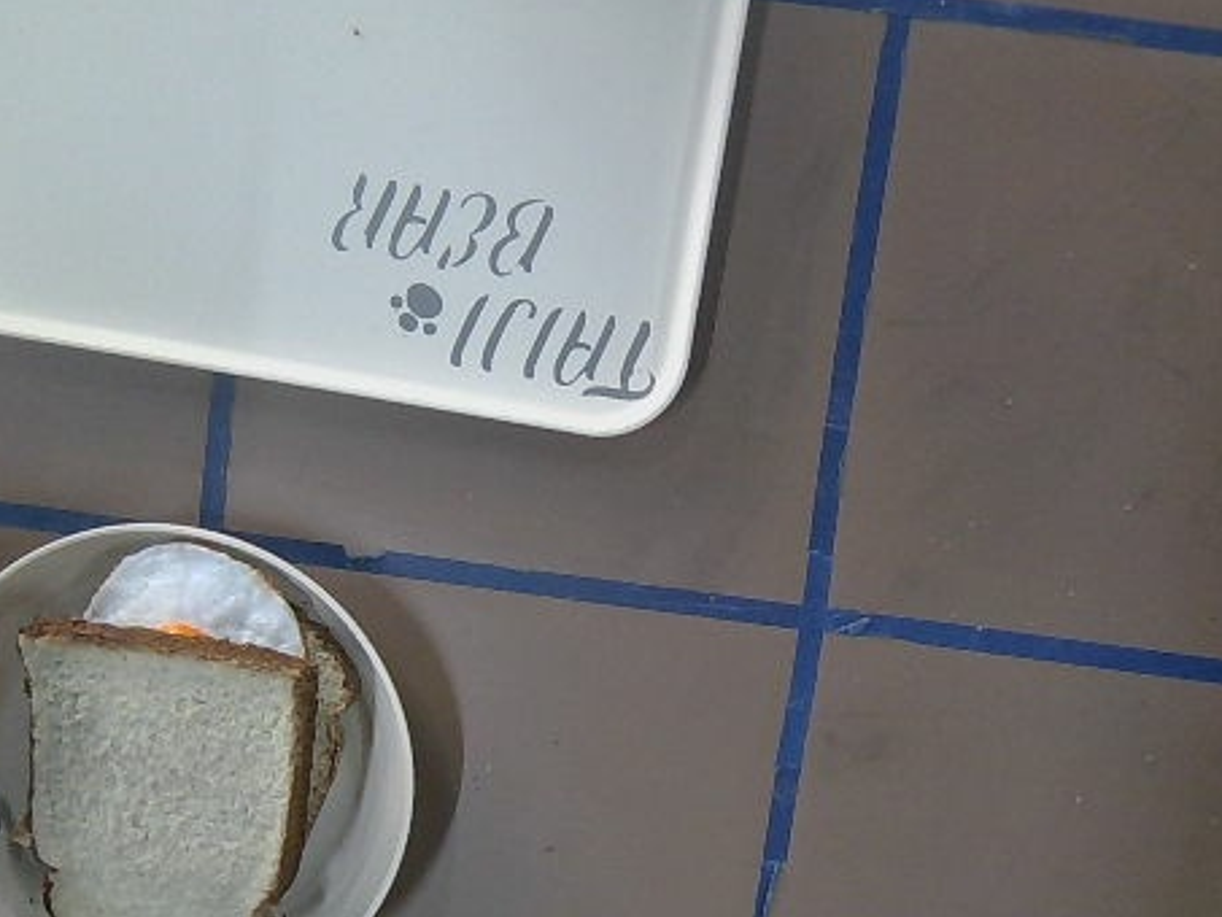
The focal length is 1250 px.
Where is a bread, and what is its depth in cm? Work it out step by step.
Position in the image: (171, 740)
Edge pixels: (32, 780), (308, 819)
Apparent span = sqrt((308 - 32)**2 + (819 - 780)**2) = 279 px
Physical span ~ 10.7 cm
Depth = focal length * physical span / apparent span = 1250 * 10.7 / 279 = 47.9 cm
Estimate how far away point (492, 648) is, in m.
0.506
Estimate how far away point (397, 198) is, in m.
0.485
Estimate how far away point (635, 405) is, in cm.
49.0
